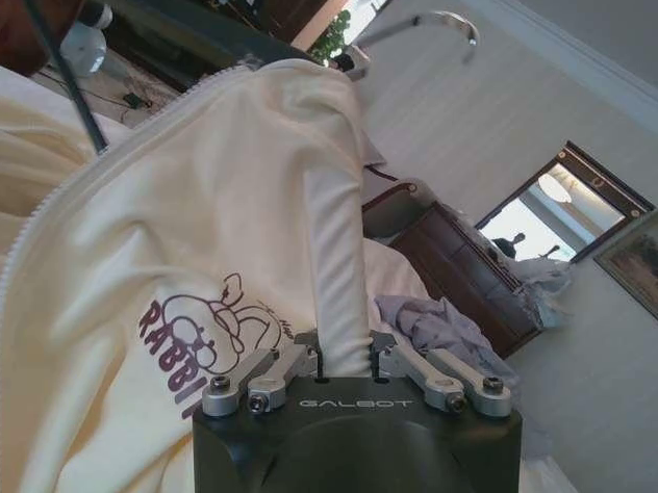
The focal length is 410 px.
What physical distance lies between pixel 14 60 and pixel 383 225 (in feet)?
9.667

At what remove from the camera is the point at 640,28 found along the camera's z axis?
258.8 centimetres

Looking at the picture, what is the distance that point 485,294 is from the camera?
281.9 centimetres

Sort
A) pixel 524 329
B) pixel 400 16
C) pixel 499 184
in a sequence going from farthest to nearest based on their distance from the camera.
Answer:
pixel 400 16 > pixel 499 184 > pixel 524 329

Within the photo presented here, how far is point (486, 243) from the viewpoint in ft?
9.737

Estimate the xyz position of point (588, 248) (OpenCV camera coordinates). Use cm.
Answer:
(187.8, 1.2, 295.7)

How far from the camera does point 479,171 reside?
3.460 m

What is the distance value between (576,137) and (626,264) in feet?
3.363

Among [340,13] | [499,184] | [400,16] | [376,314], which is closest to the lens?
[376,314]

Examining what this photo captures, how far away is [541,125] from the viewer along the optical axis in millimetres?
3283

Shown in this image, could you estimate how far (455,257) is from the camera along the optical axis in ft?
9.706

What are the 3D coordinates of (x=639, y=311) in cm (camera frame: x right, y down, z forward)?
(211.9, 44.4, 278.8)

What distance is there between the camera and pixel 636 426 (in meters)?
2.697

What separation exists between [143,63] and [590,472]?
13.931 feet

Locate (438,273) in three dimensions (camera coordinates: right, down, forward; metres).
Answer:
(0.805, 0.195, 3.001)

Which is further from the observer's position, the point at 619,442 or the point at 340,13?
the point at 340,13

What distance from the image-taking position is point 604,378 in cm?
282.0

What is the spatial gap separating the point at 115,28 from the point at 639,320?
4.063 metres

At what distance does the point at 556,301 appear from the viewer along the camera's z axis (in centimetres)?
273.0

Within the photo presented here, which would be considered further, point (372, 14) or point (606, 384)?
point (372, 14)

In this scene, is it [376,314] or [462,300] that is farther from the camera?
[462,300]

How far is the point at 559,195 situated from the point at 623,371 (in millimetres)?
1310

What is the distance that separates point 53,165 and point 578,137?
3607mm
